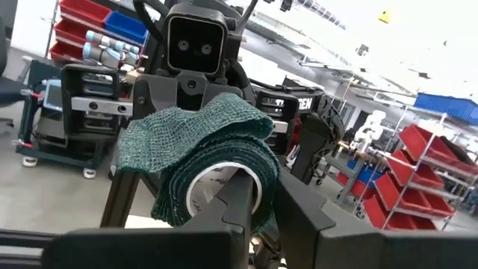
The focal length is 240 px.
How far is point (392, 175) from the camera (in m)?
2.815
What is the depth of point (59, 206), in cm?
165.1
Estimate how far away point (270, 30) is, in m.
4.650
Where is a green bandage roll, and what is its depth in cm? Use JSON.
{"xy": [195, 146], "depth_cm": 9.2}
